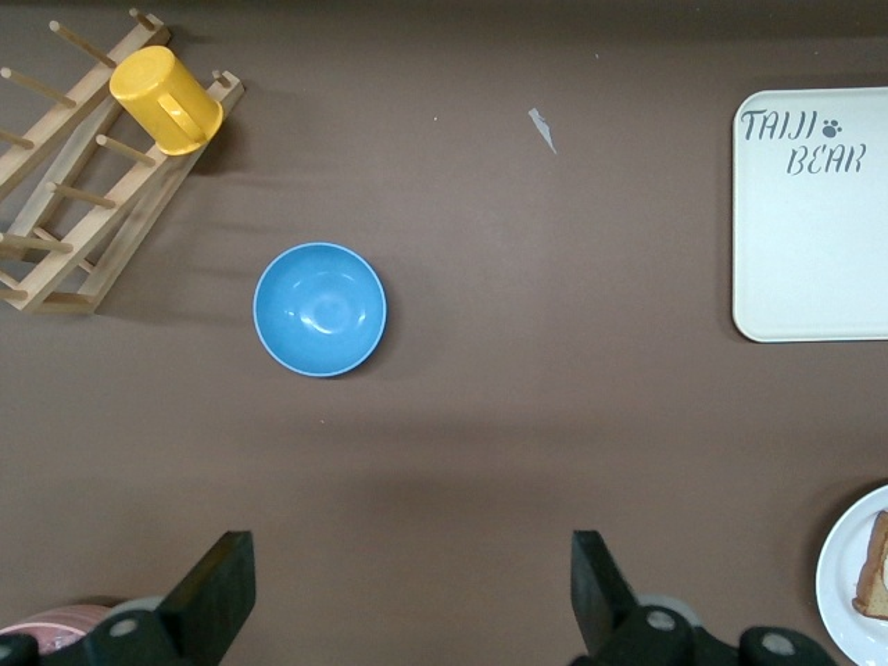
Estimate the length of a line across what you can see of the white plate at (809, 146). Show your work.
Actual span: about 26.2 cm
Opposite edges: (810, 90), (810, 340)
Apparent span = 340 - 90 = 250 px
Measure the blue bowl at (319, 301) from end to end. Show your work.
Actual span: about 13.6 cm
Opposite edges: (320, 243), (320, 376)
Apparent span = 376 - 243 = 133 px
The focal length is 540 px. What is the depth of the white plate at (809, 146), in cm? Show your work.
Distance = focal length * actual span / apparent span = 540 * 26.2 / 250 = 56.6 cm
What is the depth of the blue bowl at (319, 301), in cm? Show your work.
Distance = focal length * actual span / apparent span = 540 * 13.6 / 133 = 55.2 cm
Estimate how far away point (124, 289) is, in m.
0.589
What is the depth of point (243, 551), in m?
0.144
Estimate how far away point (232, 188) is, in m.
0.580
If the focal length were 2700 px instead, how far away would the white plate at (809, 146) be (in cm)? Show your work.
Distance = focal length * actual span / apparent span = 2700 * 26.2 / 250 = 283.0 cm
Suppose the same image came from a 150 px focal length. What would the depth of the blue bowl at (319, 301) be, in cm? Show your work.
Distance = focal length * actual span / apparent span = 150 * 13.6 / 133 = 15.3 cm
